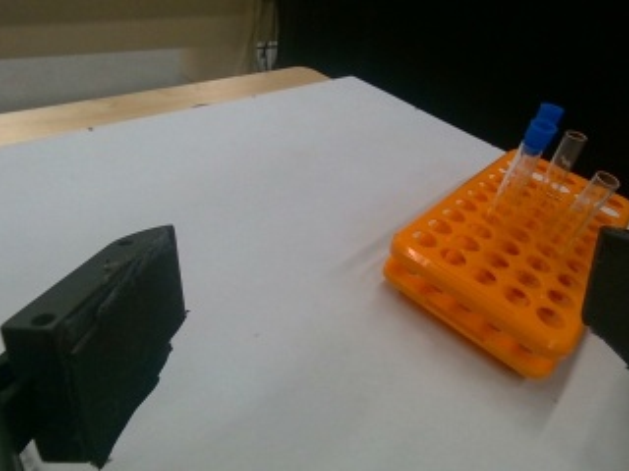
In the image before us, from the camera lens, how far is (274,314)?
0.28 metres

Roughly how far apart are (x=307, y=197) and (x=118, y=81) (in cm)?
197.4

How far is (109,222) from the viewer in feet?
1.06

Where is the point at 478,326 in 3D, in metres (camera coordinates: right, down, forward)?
(0.105, 0.058, 0.266)

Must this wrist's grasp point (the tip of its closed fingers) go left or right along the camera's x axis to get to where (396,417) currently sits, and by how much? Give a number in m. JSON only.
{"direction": "right", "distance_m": 0.030}

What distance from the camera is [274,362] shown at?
0.25m

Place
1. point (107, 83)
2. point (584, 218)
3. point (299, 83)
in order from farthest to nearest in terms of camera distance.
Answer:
point (107, 83)
point (299, 83)
point (584, 218)

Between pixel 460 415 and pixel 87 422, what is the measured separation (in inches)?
8.91

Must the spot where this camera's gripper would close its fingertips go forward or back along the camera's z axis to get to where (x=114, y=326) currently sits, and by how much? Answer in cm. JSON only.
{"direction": "back", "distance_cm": 4.1}

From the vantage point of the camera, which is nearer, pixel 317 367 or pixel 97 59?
pixel 317 367

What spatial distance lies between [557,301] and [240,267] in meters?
0.21

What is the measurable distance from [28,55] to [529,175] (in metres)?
1.58

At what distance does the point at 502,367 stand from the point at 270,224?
7.91 inches

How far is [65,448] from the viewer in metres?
0.06

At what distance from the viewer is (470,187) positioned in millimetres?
352

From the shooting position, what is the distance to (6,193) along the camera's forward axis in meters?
0.33

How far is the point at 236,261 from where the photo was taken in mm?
311

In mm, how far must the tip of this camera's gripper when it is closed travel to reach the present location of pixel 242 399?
157

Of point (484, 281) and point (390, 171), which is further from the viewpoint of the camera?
point (390, 171)

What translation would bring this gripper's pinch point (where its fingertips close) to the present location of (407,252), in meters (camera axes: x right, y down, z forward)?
(0.045, 0.009, 0.165)

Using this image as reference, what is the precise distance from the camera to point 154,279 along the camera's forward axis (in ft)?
0.27

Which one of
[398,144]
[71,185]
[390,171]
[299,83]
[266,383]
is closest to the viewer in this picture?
[266,383]

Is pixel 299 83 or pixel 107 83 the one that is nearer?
pixel 299 83

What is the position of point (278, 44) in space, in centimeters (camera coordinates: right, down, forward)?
(-12.6, -67.8, 151.4)

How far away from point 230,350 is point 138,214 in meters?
0.14

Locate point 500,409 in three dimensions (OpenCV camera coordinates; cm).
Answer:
(11.1, 10.4, 24.8)

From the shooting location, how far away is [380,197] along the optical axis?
407 millimetres
